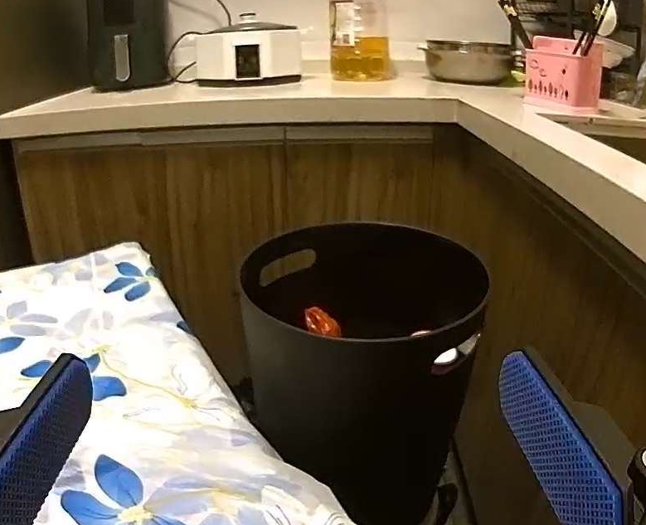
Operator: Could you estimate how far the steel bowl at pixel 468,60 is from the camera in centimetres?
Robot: 119.0
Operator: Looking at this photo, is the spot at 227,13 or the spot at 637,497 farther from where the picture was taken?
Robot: spot at 227,13
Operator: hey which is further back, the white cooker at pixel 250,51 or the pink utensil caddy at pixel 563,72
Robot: white cooker
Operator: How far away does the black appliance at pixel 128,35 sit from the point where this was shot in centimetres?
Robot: 111.9
